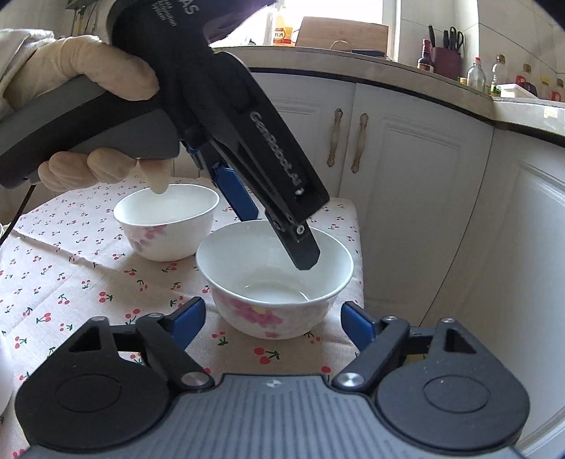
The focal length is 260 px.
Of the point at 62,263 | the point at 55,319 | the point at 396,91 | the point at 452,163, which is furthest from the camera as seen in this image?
the point at 452,163

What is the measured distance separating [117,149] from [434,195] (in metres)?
0.659

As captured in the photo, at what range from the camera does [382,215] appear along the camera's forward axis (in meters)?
0.619

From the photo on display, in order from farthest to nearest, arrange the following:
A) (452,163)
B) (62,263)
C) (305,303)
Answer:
(452,163) → (62,263) → (305,303)

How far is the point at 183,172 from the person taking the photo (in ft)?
2.289

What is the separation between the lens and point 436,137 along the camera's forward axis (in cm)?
49.2

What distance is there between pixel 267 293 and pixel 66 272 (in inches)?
8.33

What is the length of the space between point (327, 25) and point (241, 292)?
1.057 m

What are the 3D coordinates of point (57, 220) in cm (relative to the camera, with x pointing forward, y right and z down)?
(31.0, -34.2, -3.4)

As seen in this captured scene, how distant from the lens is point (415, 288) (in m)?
0.699

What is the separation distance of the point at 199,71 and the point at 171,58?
0.71 inches

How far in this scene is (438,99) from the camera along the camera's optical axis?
1.442 feet

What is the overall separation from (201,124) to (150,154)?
0.114 feet

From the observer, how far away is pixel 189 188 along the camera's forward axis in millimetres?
293

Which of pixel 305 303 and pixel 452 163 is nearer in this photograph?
pixel 305 303

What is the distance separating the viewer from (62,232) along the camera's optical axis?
28.5 cm

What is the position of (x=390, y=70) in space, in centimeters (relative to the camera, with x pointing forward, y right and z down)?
(41.5, 23.9, -35.4)

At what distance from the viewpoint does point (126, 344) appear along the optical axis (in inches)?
3.17

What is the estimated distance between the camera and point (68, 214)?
331mm

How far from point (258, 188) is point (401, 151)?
1.787 feet

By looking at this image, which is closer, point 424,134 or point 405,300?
point 424,134

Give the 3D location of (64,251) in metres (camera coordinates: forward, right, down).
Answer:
(0.239, -0.249, 0.011)

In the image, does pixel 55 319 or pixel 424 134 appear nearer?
pixel 55 319
